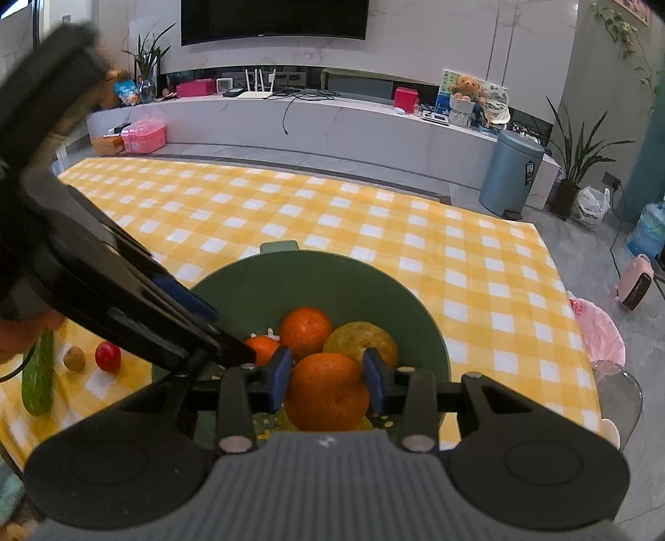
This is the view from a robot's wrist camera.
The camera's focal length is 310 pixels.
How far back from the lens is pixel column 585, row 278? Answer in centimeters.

Around 109.3 centimetres

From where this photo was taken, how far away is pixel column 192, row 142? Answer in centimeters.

Around 176.9 centimetres

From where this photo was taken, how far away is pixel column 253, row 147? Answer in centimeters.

Around 170.9 centimetres

